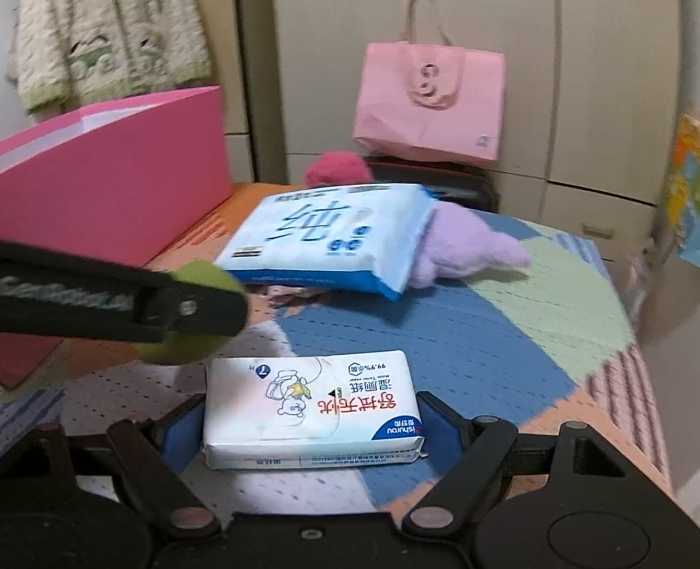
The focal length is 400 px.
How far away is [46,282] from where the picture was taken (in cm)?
7.0

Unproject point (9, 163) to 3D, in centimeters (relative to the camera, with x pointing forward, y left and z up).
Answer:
(29.0, 33.6, 13.0)

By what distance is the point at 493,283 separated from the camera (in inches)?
9.94

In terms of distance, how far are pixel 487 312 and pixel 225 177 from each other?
0.880 ft

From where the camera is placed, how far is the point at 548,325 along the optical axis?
219mm

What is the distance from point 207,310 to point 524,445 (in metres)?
0.102

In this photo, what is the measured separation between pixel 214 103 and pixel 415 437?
12.67 inches

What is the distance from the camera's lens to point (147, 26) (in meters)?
0.851

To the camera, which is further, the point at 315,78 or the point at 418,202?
the point at 315,78

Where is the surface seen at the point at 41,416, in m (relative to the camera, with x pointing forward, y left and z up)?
(0.152, 0.152, -0.064)

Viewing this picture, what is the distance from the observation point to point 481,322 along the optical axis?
220 mm

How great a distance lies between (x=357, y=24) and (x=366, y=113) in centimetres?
25.5

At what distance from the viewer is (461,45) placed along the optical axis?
0.815 m

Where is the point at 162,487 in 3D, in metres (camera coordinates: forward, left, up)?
(0.059, 0.032, -0.035)

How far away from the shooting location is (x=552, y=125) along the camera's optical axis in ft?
2.800

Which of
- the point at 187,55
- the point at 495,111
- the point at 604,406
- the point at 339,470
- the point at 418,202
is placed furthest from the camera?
the point at 187,55

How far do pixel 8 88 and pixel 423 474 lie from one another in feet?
5.560

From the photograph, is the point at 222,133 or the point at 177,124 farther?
the point at 222,133

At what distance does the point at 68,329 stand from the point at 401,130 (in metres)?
0.848

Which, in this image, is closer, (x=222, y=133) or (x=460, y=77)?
(x=222, y=133)

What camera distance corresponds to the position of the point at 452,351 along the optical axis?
0.201 metres

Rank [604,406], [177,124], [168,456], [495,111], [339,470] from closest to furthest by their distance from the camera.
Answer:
[168,456] < [339,470] < [604,406] < [177,124] < [495,111]

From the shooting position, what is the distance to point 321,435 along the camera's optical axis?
0.400 feet
